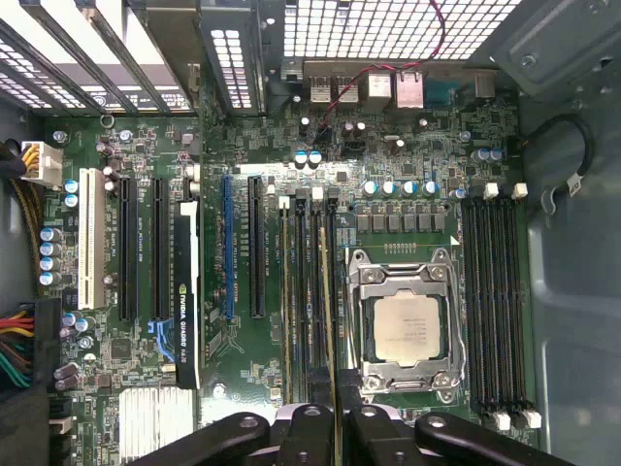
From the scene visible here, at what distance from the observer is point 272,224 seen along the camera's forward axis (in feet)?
0.828

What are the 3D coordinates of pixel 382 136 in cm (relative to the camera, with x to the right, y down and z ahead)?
(5.0, -6.9, 26.3)

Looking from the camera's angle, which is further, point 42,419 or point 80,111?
point 80,111

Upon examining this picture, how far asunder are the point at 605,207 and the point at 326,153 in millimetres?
163

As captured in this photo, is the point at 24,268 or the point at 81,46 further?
the point at 24,268

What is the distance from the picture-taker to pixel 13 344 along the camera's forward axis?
0.206m

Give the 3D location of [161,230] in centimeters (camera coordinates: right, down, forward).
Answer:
(-9.4, -0.5, 24.2)

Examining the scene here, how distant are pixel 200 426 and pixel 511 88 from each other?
1.016 ft

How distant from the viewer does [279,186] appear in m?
0.255

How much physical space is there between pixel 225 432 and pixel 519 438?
24.1 centimetres

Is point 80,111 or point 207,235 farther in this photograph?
point 80,111

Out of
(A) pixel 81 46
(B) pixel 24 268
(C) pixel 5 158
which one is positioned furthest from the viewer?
(B) pixel 24 268

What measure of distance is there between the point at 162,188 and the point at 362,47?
0.484 ft

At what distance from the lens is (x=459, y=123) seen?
0.268m

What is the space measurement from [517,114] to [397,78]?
0.102m

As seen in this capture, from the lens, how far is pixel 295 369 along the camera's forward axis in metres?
0.246

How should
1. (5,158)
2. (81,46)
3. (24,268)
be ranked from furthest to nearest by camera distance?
1. (24,268)
2. (5,158)
3. (81,46)

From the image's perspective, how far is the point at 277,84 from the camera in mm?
247

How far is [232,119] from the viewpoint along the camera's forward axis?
0.841 ft

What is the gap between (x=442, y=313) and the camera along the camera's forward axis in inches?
10.04

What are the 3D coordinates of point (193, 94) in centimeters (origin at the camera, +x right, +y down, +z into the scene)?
(-5.8, -7.1, 19.1)

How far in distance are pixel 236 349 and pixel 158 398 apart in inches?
2.13

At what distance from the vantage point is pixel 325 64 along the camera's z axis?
0.228m
